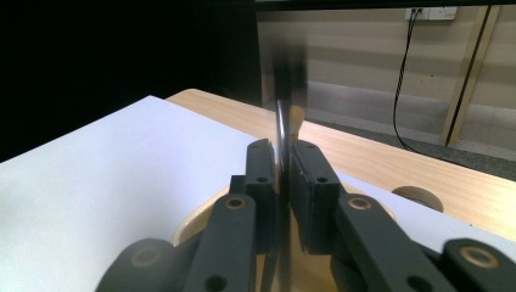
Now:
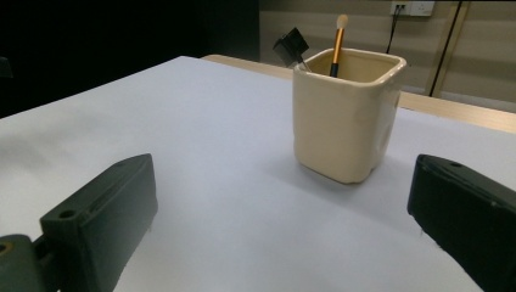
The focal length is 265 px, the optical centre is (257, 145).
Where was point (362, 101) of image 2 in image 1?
out of view
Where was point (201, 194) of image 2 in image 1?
out of view
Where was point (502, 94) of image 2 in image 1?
out of view
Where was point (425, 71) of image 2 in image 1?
[450, 81]
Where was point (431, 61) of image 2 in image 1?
[457, 70]
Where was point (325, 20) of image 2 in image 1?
[332, 28]
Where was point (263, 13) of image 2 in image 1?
[261, 25]
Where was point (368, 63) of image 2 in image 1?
hidden
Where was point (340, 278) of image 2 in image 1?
out of view
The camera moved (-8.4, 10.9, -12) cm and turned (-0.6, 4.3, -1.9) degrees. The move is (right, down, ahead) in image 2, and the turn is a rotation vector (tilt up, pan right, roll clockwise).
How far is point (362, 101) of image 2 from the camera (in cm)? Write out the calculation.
Match in image 1: out of view, so can't triangulate
Depth ≈ 20.6 cm
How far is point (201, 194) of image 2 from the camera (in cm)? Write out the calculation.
Match in image 1: out of view, so can't triangulate
Depth ≈ 27.4 cm
